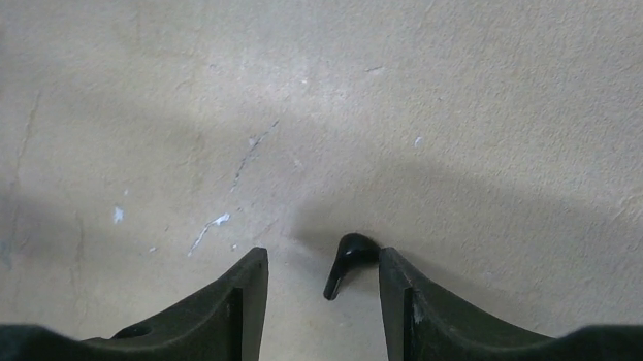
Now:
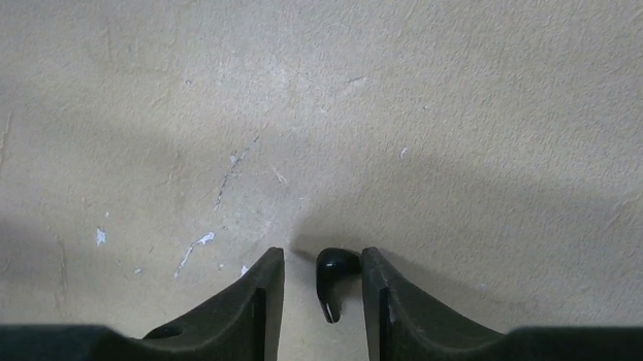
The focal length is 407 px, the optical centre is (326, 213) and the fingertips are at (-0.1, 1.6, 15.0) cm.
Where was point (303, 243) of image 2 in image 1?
[316, 227]
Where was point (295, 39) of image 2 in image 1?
[318, 28]
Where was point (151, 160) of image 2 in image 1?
[171, 141]
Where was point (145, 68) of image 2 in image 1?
[171, 51]
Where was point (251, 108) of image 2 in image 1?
[272, 94]
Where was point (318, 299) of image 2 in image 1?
[326, 283]
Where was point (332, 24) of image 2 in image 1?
[355, 14]
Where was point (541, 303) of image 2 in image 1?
[545, 294]
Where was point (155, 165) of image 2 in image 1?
[175, 146]
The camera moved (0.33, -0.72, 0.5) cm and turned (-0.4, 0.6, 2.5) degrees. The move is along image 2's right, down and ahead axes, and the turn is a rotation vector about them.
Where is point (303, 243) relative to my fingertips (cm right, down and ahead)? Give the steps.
In image 1: (316, 227)
Lens distortion: small
Corrected for the turn = (316, 227) rotated by (0.4, -0.6, -2.5) degrees = (312, 225)
Shift in y = 225 - 243 = -18 px
Pixels from centre = 225 - 213 = 12 px
Depth = (focal length * move down - pixels from centre * move ahead) / shift = (407 * (-0.72) - 12 * 0.5) / (-18) = (-293.04 - 6) / (-18) = -299.04 / (-18) = 16.6 cm
Right of the camera = (x - centre x) * depth / focal length = (303 - 326) * 16.6 / 407 = -0.9 cm
Down from the camera = (y - centre y) * depth / focal length = (243 - 213) * 16.6 / 407 = 1.2 cm
From the fingertips = (right, down, depth) - fingertips = (-0.9, 1.2, 16.6) - (-0.1, 1.6, 15.0) = (-0.8, -0.4, 1.6) cm
If I closed now, would that point be between the fingertips? maybe
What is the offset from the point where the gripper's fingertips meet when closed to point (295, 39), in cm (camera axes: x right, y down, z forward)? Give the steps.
In image 1: (318, 28)
Lens distortion: small
Corrected for the turn = (318, 28) rotated by (0.4, -0.6, -2.5) degrees = (306, 25)
Shift in y = 25 - 39 = -14 px
Pixels from centre = 25 - 213 = -188 px
Depth = (focal length * move down - pixels from centre * move ahead) / shift = (407 * (-0.72) - (-188) * 0.5) / (-14) = (-293.04 - (-94)) / (-14) = -199.04 / (-14) = 14.2 cm
Right of the camera = (x - centre x) * depth / focal length = (295 - 326) * 14.2 / 407 = -1.1 cm
Down from the camera = (y - centre y) * depth / focal length = (39 - 213) * 14.2 / 407 = -6.1 cm
From the fingertips = (right, down, depth) - fingertips = (-1.1, -6.1, 14.2) - (-0.1, 1.6, 15.0) = (-1.0, -7.7, -0.8) cm
If I closed now, would that point be between the fingertips? no
